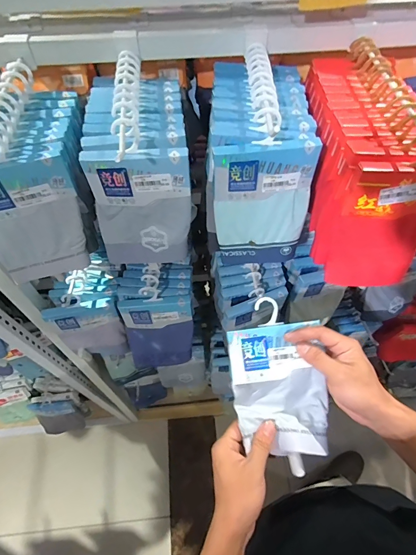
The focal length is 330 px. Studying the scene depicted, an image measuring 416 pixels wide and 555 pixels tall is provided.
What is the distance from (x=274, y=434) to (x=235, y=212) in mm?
283

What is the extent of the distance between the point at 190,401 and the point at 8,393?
71.0 centimetres

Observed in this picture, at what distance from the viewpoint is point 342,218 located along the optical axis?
418 millimetres

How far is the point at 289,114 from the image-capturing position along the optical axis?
0.423 m

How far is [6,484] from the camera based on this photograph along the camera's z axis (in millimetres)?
1462

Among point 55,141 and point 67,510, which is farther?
point 67,510

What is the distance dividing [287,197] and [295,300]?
27.2 cm

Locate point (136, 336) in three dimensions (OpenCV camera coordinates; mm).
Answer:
(-136, 112, 639)

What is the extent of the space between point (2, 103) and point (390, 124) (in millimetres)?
461

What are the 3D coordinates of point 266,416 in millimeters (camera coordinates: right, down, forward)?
(76, 178, 427)

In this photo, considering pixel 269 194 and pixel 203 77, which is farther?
pixel 203 77

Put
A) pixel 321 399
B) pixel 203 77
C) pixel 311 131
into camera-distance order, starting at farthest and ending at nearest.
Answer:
pixel 203 77 > pixel 321 399 > pixel 311 131

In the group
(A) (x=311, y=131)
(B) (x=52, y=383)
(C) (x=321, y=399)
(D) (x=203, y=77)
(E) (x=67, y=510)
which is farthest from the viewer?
(E) (x=67, y=510)

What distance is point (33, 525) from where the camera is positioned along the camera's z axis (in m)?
1.367

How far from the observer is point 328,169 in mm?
452

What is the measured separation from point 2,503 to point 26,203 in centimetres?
161.2

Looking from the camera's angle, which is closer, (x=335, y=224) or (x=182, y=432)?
(x=335, y=224)

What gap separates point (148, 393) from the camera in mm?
1195

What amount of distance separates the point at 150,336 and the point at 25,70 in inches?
17.89

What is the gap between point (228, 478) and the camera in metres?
0.391

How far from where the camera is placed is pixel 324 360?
1.315 feet

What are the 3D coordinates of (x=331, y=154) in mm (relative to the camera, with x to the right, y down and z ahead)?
(165, -164, 444)

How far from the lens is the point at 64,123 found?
0.422 m
